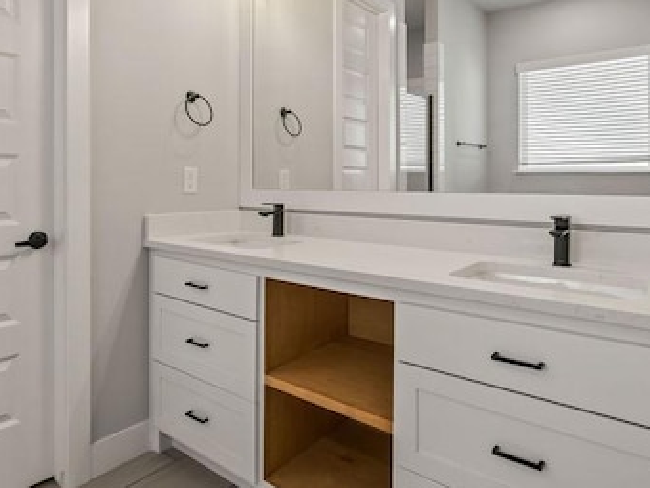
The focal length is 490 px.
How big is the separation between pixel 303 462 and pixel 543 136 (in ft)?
4.23

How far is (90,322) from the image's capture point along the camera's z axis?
1.80 metres

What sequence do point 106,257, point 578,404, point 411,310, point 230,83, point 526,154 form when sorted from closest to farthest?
point 578,404 < point 411,310 < point 526,154 < point 106,257 < point 230,83

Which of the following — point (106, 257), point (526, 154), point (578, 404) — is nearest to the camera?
point (578, 404)

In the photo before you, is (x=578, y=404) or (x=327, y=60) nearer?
(x=578, y=404)

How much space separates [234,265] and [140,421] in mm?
861

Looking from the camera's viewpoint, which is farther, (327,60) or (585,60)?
(327,60)

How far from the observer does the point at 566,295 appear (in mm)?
1052

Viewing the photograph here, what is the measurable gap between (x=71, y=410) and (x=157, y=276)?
0.53 metres

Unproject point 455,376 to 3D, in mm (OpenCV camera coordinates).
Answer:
(295, 292, 1174)

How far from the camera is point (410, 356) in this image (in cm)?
124

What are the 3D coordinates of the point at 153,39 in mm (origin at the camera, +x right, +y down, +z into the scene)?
(-687, -822, 1882)

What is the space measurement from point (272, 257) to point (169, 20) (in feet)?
3.78

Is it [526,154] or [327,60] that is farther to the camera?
[327,60]

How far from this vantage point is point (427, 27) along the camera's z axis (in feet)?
5.53

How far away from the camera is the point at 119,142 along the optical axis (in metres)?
1.82

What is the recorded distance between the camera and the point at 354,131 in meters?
1.94

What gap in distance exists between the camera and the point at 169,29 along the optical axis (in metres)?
1.93

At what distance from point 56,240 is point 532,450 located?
155 centimetres

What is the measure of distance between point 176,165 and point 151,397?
0.92 meters

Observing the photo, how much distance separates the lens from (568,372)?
102 cm

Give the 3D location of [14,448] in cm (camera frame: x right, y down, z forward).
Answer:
(-104, 67, 171)

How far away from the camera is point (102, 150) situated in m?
1.77
